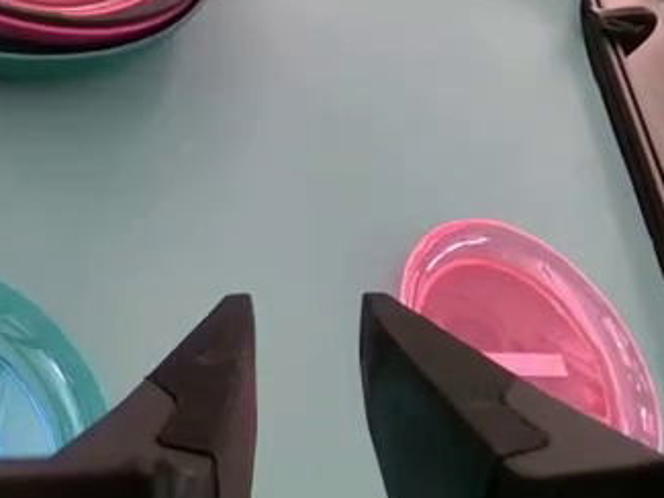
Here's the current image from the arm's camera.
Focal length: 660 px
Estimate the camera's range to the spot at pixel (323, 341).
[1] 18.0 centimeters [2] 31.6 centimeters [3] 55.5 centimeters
2
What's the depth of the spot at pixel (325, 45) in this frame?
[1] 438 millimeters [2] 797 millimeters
1
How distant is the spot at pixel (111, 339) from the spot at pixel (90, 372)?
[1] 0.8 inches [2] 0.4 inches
1
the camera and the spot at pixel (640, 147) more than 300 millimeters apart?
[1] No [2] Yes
2
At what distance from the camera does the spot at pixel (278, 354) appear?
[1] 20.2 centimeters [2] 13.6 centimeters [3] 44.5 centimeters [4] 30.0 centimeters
4
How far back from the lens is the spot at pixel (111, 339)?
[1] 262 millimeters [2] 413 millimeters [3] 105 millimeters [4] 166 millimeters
1
